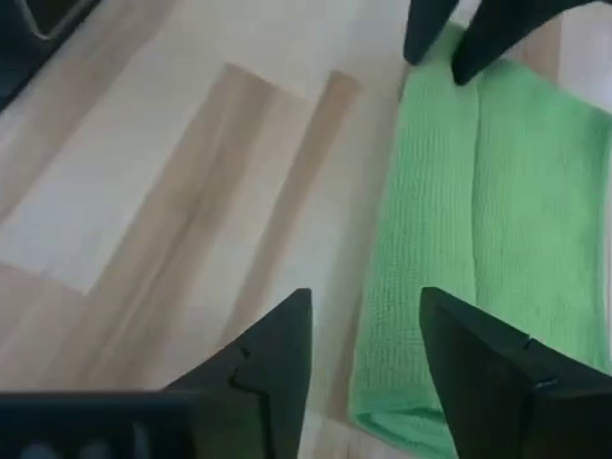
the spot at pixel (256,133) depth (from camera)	0.17 m.
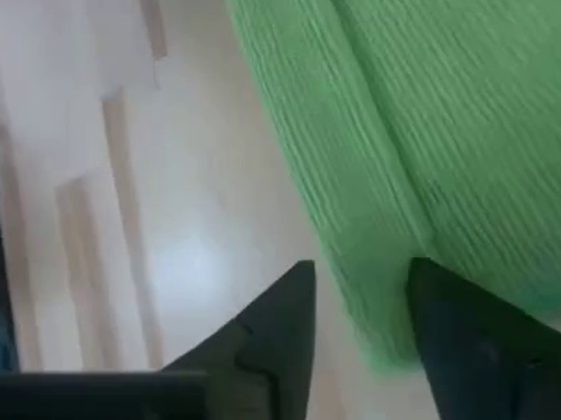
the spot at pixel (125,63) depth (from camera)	0.19 m.
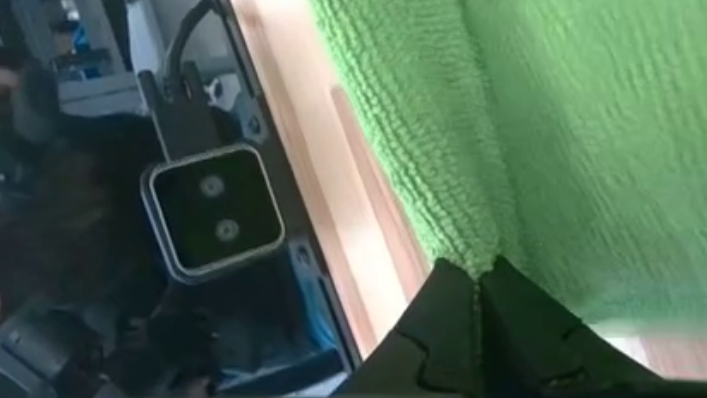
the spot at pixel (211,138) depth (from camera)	0.23 m.
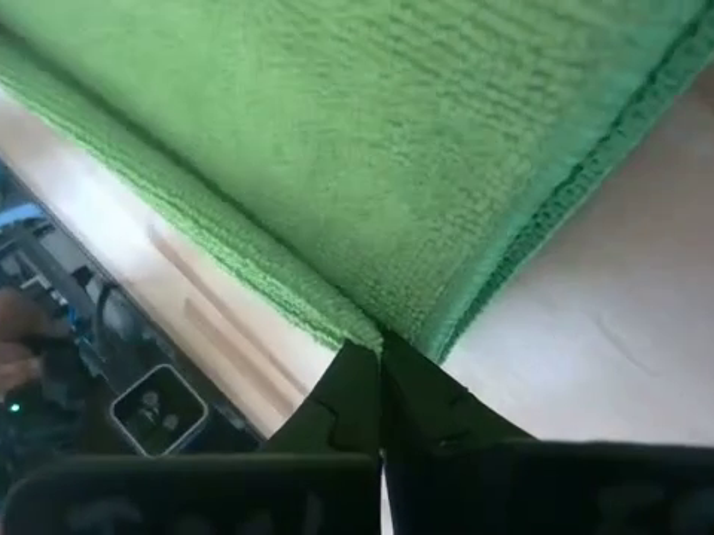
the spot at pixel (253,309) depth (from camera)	0.17 m.
